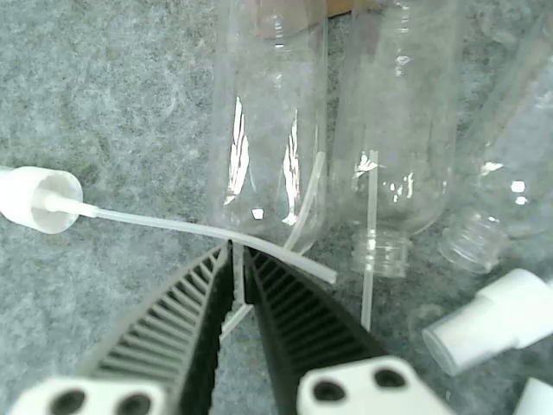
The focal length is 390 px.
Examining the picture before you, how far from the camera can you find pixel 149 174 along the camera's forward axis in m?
0.16

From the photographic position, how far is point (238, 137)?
0.16 meters

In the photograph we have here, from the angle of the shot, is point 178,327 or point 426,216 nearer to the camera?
point 178,327

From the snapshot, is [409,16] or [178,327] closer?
[178,327]

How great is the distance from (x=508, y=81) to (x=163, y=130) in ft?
0.49

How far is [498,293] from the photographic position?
136mm

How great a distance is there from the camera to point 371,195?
0.15 m

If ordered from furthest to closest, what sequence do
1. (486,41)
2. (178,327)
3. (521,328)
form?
1. (486,41)
2. (521,328)
3. (178,327)

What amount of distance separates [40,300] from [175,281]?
75mm

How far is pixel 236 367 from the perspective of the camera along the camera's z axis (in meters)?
0.14

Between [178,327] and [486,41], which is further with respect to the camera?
[486,41]

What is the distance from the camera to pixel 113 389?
70 millimetres

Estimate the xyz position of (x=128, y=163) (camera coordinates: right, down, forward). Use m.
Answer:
(-0.062, -0.019, 0.163)

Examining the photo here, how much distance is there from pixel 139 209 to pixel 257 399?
0.281ft

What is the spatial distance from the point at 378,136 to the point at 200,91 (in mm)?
78

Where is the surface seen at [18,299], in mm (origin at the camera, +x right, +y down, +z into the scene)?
(-99, 34, 151)

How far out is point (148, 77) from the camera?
0.17 metres

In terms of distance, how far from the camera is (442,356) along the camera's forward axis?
0.457ft

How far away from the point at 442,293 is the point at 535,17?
13.0 cm

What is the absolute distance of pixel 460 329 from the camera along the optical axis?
13.7 centimetres

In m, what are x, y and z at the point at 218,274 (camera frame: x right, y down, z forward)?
(-0.017, 0.019, 0.116)

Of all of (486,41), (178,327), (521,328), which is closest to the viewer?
(178,327)

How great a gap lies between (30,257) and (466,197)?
175mm
